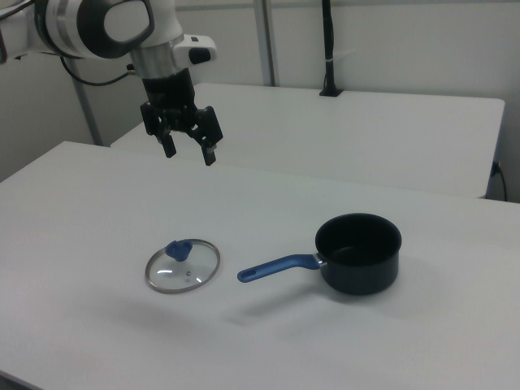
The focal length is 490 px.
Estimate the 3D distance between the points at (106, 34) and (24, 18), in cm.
13.3
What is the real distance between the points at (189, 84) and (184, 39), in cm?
7.0
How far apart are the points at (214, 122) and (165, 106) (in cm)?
8.1
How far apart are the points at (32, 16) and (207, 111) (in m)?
0.276
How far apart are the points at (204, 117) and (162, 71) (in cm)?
9.3
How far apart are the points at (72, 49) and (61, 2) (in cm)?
5.9
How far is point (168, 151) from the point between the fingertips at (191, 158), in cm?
4.6
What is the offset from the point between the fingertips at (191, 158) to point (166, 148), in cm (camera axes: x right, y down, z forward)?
-4.4, -1.9, 0.6
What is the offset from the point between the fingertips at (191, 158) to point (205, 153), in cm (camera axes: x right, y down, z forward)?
3.1, -0.6, -4.7
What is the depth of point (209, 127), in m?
0.787
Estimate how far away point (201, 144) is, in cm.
81.4
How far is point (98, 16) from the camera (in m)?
0.618
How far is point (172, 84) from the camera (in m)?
0.758
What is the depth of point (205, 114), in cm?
78.0
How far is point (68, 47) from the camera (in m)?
0.660
